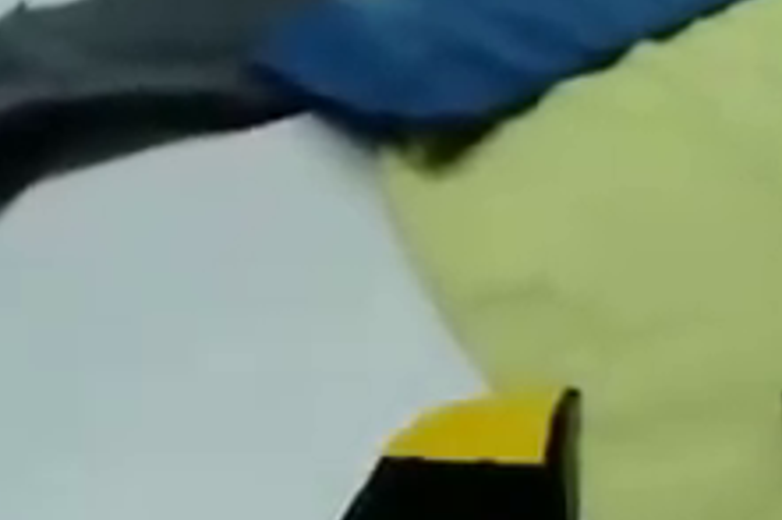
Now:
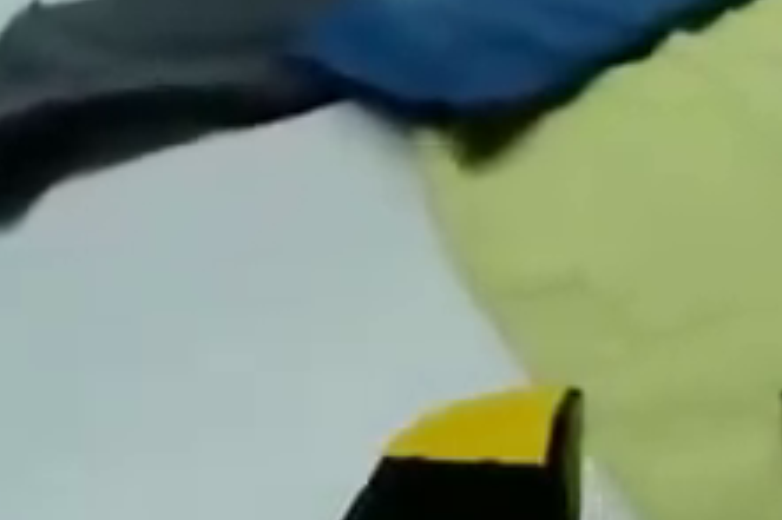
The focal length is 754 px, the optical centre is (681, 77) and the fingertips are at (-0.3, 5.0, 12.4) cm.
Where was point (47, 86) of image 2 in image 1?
[30, 87]
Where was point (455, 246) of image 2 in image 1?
[417, 255]
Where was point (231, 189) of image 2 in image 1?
[203, 194]
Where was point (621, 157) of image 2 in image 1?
[589, 165]
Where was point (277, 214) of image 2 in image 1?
[246, 218]
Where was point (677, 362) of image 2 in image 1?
[646, 369]
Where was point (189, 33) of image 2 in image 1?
[169, 39]
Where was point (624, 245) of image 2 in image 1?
[588, 253]
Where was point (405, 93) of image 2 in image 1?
[362, 105]
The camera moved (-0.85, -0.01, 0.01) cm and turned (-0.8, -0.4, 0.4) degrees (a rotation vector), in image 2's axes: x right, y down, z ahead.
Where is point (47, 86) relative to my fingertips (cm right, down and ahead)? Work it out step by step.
In image 1: (30, 87)
Lens distortion: too large to triangulate
Estimated depth: about 20.0 cm
Right of the camera: about -22.9 cm
Down from the camera: about 0.3 cm
Offset = (right, down, depth) - fingertips = (-22.9, 0.3, 20.0) - (-0.3, 5.0, 12.4) = (-22.6, -4.7, 7.6) cm
Is that point where the fingertips would close? no
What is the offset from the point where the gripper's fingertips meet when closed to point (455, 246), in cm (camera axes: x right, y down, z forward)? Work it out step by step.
In image 1: (417, 255)
Lens distortion: too large to triangulate
Estimated depth: about 20.9 cm
Right of the camera: about -6.6 cm
Down from the camera: about 4.9 cm
Offset = (right, down, depth) - fingertips = (-6.6, 4.9, 20.9) - (-0.3, 5.0, 12.4) = (-6.3, -0.1, 8.5) cm
Is that point where the fingertips would close? no
